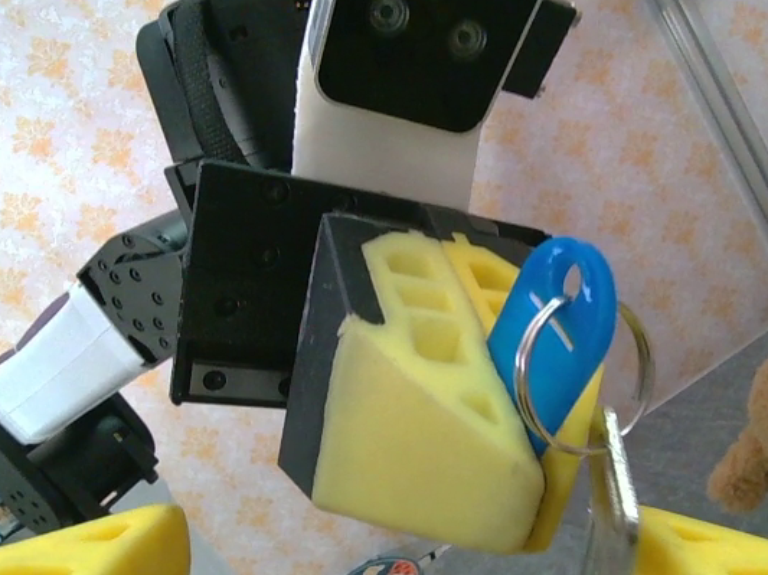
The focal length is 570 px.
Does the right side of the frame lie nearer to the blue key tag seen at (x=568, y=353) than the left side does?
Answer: Yes.
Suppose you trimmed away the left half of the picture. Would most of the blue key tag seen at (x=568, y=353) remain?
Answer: Yes.
